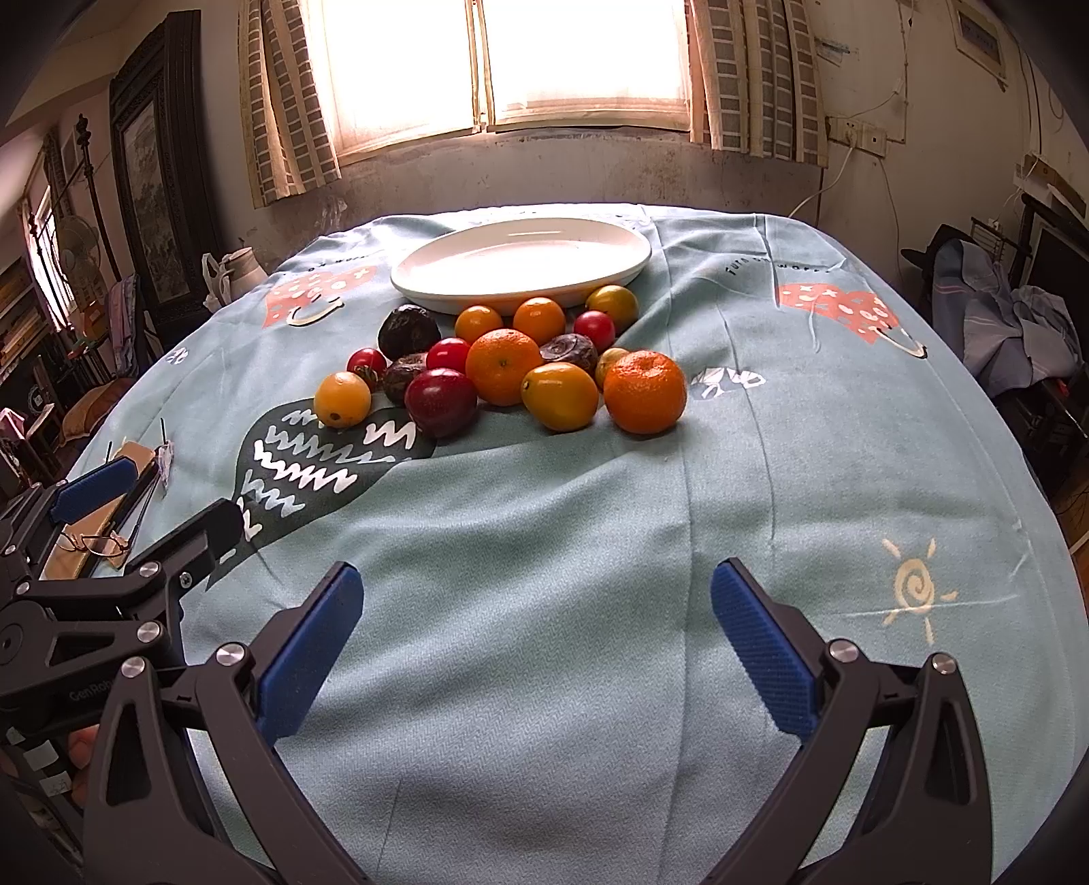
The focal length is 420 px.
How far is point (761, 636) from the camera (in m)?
0.078
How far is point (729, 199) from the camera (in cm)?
91.5
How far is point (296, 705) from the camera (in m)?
0.064
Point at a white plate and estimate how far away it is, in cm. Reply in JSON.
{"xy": [497, 265], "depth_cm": 42.2}
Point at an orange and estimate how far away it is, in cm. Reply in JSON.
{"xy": [644, 382], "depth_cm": 21.2}
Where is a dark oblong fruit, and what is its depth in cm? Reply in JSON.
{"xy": [576, 348], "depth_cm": 26.0}
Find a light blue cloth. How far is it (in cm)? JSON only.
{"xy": [538, 702], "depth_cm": 12.5}
